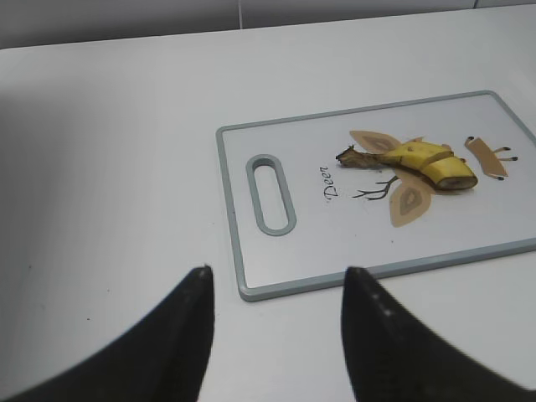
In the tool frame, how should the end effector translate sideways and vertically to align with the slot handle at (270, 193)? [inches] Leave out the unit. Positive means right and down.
(-0.2, 3.4)
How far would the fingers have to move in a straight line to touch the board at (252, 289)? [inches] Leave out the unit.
9.9
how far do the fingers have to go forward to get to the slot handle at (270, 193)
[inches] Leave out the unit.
12.1
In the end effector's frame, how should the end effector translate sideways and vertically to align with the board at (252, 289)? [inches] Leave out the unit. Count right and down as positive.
(-0.8, 5.5)
